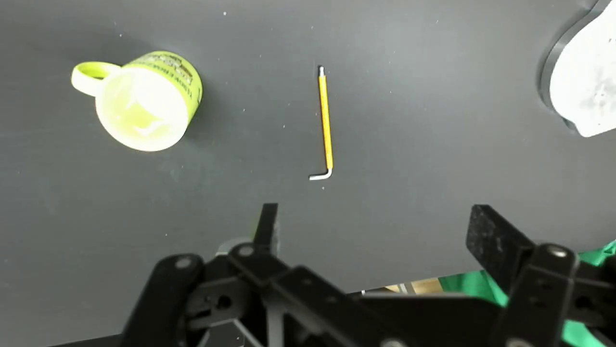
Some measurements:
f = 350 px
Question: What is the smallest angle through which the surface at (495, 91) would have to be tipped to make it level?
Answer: 0 degrees

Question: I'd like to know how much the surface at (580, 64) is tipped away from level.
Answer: 2 degrees

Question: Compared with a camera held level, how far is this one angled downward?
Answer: 60 degrees

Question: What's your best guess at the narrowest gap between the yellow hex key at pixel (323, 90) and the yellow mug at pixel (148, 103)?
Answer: 0.141 meters

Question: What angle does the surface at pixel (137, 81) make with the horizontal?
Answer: 20 degrees

